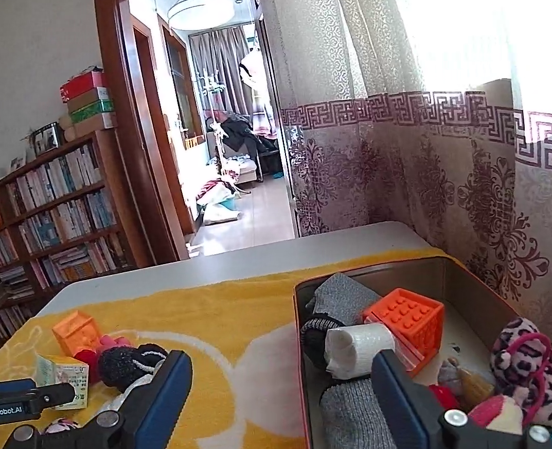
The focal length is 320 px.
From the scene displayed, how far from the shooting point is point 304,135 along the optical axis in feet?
1.982

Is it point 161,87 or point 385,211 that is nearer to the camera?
point 385,211

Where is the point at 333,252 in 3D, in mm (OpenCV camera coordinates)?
(95, 46, 517)

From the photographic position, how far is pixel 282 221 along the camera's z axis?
9.772ft

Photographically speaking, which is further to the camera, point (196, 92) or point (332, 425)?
point (196, 92)

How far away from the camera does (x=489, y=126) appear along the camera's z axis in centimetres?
33.3

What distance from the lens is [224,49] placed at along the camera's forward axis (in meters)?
4.495

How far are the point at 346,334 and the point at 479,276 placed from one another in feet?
1.137

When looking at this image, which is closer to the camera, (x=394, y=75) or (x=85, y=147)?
(x=394, y=75)

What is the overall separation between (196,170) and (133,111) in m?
2.202

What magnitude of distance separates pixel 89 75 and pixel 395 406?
1.759 m

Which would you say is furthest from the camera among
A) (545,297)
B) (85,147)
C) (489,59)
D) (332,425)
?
(85,147)

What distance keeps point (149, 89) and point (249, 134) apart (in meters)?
2.256

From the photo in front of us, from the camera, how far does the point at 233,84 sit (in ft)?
14.184

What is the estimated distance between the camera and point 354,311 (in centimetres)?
26.5

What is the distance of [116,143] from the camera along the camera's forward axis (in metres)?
1.537

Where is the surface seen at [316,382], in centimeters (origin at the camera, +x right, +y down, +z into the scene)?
(3.4, 13.1, 23.8)

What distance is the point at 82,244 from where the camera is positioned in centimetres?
155.9

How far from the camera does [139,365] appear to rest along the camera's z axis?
0.874ft

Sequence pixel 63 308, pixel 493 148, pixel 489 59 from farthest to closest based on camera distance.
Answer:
1. pixel 63 308
2. pixel 493 148
3. pixel 489 59

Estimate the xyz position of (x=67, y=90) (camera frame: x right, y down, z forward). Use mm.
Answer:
(-1073, -746, 1282)

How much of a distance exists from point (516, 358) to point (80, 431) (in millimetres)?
227

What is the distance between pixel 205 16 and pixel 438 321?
3041 mm
